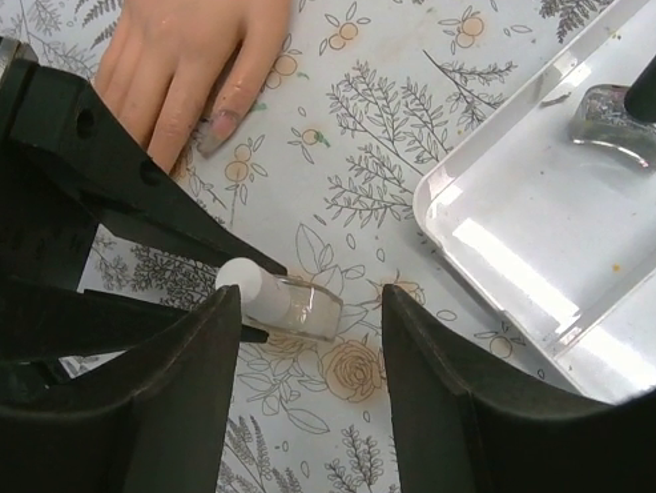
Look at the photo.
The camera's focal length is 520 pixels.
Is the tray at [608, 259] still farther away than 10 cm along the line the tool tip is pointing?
nope
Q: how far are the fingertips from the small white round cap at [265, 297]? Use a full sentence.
Distance from the claw tips to the small white round cap at [265, 297] is estimated at 20 mm.
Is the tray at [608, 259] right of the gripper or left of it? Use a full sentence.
Relative to the end effector, the tray at [608, 259] falls on the right.
